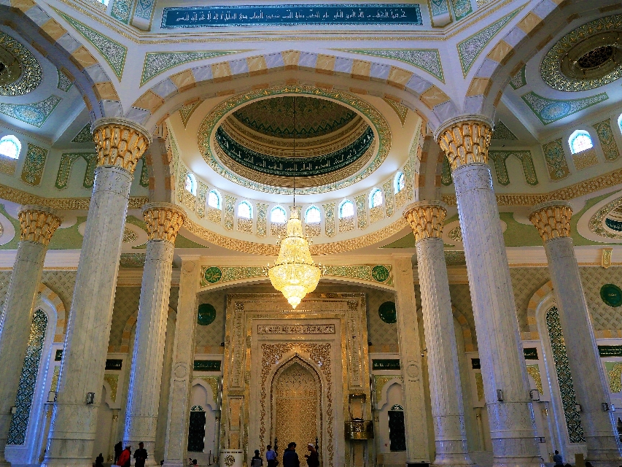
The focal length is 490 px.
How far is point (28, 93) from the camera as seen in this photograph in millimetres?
7816

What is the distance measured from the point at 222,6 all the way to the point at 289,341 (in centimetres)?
803

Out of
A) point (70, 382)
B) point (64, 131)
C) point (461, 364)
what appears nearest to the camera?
point (70, 382)

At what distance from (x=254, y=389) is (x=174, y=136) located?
6343 mm

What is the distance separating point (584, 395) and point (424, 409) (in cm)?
328

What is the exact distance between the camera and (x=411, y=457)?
9.51 metres

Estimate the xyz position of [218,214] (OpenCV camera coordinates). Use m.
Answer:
(-2.09, -0.44, 11.00)

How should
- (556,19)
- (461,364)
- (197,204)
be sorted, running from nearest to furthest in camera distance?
(556,19) < (197,204) < (461,364)

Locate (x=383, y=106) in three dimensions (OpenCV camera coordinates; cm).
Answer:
(134, -237, 919)

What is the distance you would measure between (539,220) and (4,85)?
366 inches

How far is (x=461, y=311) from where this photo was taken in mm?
12577

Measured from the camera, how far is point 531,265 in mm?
12433

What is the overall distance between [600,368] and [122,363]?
10.2 metres

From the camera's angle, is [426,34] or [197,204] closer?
[426,34]

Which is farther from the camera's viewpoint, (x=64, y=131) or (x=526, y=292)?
(x=526, y=292)

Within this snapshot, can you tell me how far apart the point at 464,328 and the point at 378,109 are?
626 cm

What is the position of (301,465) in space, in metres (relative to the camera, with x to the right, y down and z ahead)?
(-0.23, 5.58, 11.77)

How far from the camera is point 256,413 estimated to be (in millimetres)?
11700

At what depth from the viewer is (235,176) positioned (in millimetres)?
11248

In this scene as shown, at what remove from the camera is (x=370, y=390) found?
465 inches

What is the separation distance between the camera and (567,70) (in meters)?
7.59

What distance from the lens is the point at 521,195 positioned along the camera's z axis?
9044mm
